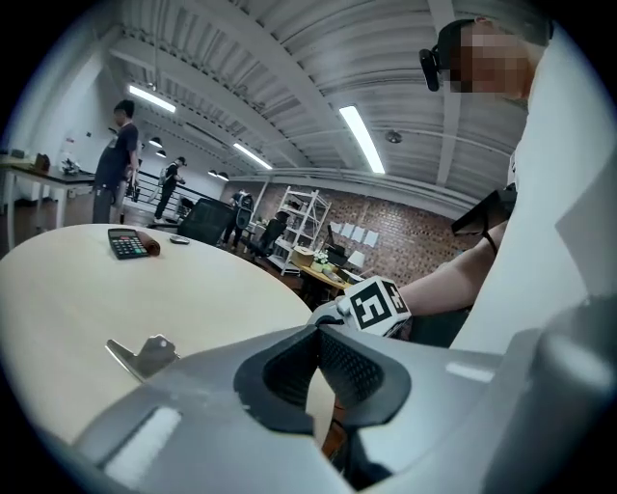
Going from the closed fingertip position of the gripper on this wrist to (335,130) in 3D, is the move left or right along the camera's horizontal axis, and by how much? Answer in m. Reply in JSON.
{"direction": "right", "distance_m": 0.331}

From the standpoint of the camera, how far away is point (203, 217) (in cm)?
112.0

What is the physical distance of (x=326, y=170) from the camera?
10.209 feet

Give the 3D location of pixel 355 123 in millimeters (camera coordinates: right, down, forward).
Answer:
(474, -1407, 1308)

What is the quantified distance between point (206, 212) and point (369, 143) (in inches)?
77.27

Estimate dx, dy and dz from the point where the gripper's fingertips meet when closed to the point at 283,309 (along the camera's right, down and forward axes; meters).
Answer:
(-0.114, 0.165, 0.397)

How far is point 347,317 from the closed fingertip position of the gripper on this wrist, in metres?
0.13

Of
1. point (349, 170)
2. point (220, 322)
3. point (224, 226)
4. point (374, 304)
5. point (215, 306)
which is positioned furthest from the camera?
point (349, 170)

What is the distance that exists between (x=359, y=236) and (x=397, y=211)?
2.964 feet

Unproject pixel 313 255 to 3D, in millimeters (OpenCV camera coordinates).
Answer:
(9, 57, 1411)

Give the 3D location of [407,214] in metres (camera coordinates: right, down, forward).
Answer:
(1.759, -0.649, 2.417)

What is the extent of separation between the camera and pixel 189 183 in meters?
4.07

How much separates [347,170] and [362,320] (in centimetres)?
318.3

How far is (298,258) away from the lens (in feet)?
4.76

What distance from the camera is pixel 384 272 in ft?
8.27

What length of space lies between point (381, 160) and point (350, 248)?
1.74m

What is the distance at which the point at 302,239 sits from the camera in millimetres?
3560

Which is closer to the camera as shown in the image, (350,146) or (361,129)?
(361,129)

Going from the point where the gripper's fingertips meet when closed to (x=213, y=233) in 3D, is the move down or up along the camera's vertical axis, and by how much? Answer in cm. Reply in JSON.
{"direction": "up", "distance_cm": 19.2}

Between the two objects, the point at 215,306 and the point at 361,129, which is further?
the point at 361,129

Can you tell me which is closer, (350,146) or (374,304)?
(374,304)

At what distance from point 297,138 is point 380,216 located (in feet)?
8.21

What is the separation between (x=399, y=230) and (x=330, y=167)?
2341mm

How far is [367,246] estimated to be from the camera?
277.3 cm

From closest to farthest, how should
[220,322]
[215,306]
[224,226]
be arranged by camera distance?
[220,322]
[215,306]
[224,226]

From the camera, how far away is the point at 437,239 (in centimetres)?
207.0

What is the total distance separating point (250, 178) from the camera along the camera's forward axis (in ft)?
15.60
